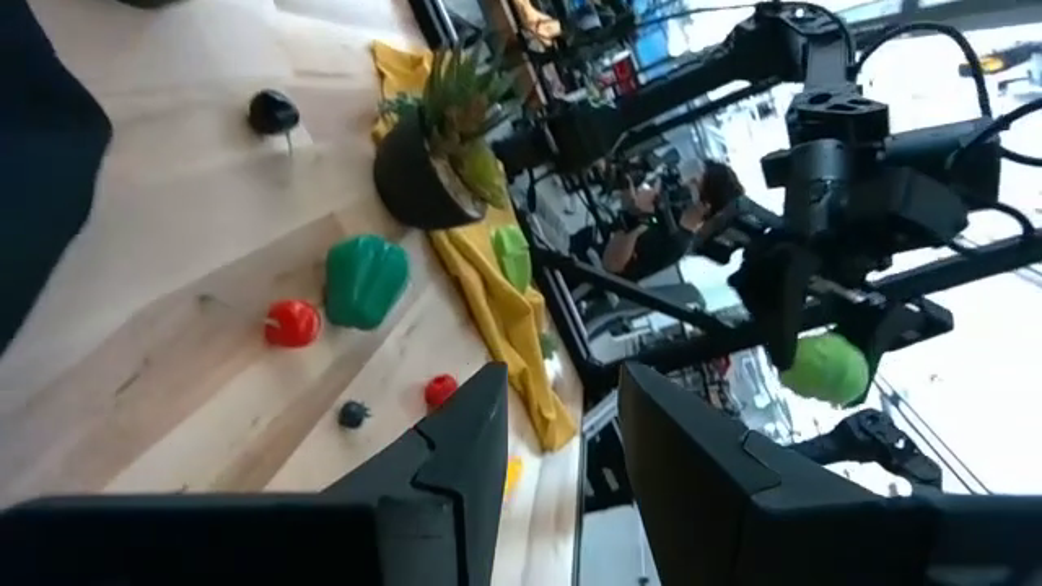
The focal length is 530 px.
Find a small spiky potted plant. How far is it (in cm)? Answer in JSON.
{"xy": [440, 178], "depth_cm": 38.5}
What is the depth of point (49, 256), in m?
0.157
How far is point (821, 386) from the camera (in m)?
0.357
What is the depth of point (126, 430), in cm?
18.0
